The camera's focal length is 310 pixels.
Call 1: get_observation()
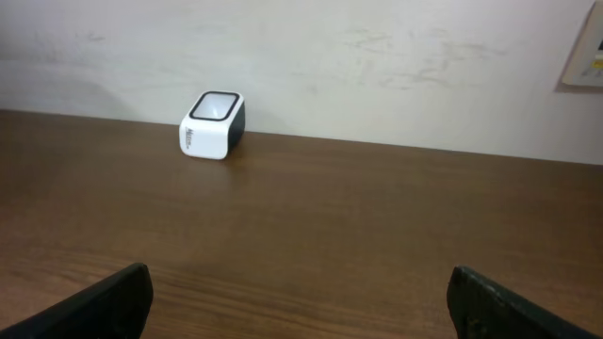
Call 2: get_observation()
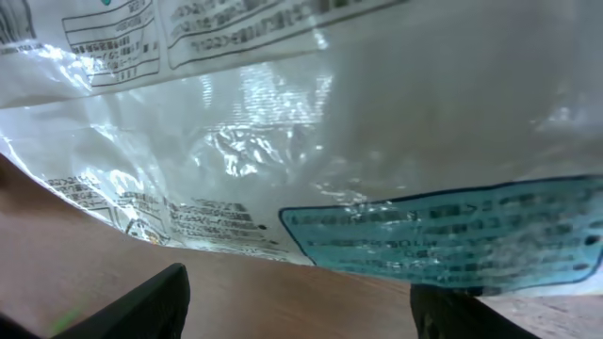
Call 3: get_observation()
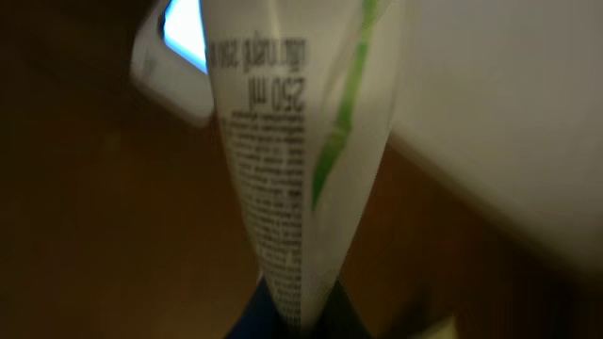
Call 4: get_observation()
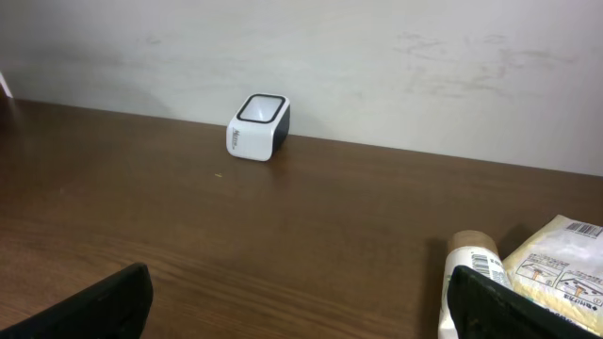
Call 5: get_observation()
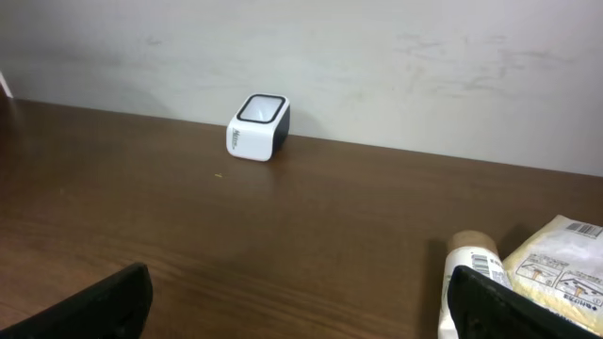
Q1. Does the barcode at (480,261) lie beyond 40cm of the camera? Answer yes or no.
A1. No.

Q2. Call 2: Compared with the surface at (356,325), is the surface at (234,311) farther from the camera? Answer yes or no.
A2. Yes.

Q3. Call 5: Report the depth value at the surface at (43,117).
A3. 74.0cm.

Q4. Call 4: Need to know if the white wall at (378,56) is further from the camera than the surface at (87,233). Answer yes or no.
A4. Yes.

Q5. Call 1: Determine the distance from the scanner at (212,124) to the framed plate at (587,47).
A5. 60.8cm.

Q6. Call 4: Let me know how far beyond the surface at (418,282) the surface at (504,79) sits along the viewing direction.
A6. 18.6cm.

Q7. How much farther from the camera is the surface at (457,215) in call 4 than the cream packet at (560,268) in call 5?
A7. 14.4cm.

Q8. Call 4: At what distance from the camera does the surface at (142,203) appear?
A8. 43.1cm.

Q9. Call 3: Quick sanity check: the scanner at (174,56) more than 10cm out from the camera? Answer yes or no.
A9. Yes.

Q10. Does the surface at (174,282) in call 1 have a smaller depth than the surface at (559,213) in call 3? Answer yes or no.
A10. Yes.

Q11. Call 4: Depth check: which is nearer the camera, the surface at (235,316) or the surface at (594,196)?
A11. The surface at (235,316).

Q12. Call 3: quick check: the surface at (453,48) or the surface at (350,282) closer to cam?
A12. The surface at (453,48).

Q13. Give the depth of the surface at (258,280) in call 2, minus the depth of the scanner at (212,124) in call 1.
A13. -36.4cm.

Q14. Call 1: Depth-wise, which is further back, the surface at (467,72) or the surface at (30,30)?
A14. The surface at (30,30).

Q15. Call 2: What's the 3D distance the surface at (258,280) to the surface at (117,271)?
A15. 11.7cm.

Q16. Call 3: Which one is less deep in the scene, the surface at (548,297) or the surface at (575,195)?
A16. The surface at (575,195).

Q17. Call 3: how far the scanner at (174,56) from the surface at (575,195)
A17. 57.2cm.

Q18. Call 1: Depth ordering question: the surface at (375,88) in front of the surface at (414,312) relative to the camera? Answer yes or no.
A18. No.

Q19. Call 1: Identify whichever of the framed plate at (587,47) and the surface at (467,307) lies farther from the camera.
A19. The framed plate at (587,47).

